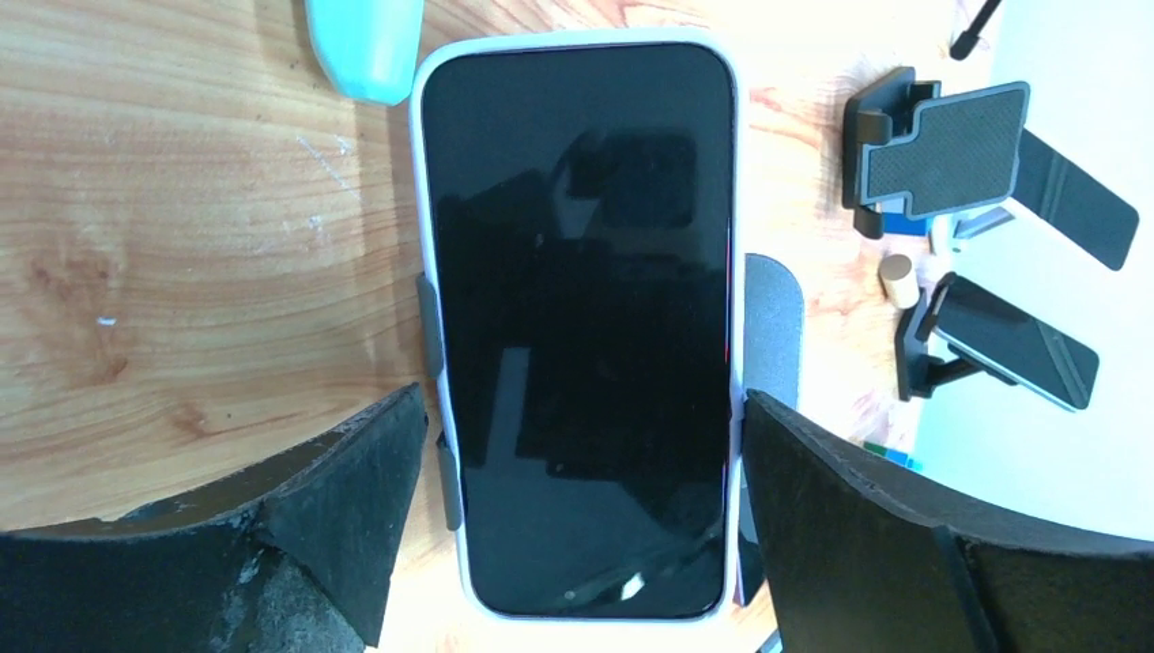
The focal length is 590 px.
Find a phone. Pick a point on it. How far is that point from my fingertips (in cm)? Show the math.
Where the fingertips would meet: pixel (582, 401), depth ≈ 14.9 cm
Phone: pixel (574, 123), depth ≈ 13.2 cm
Ahead = object depth - fingertip depth = 13.2 - 14.9 = -1.7 cm
Right of the fingertips ≈ -0.1 cm
Down from the fingertips ≈ -6.4 cm
Straight-line distance = √(ahead² + right² + down²) = √((-1.7)² + (-0.1)² + (-6.4)²) = 6.6 cm
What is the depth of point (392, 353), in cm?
15.7
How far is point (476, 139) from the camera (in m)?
0.133
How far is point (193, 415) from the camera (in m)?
0.124
